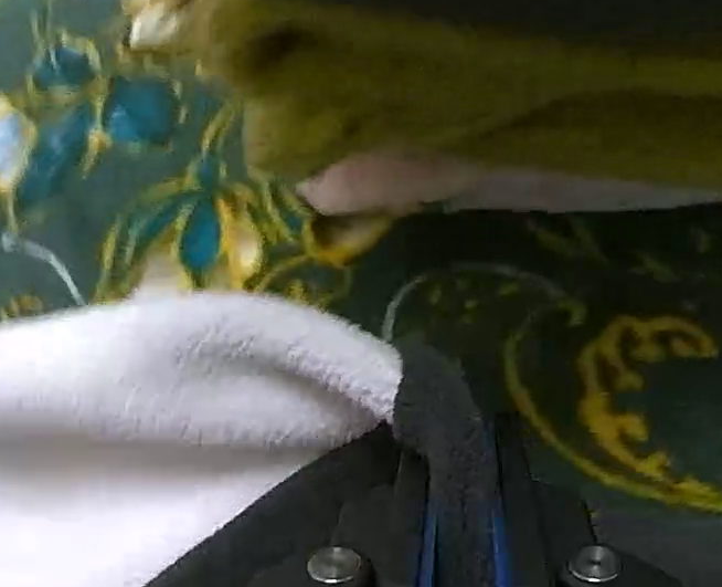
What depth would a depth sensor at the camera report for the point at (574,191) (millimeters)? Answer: 188 mm
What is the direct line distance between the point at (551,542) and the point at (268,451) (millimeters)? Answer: 75 mm
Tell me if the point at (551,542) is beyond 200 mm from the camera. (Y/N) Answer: N
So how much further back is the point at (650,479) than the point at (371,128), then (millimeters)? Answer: 27 mm
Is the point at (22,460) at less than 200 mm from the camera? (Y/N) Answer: Y
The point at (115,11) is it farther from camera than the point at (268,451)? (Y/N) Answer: Y
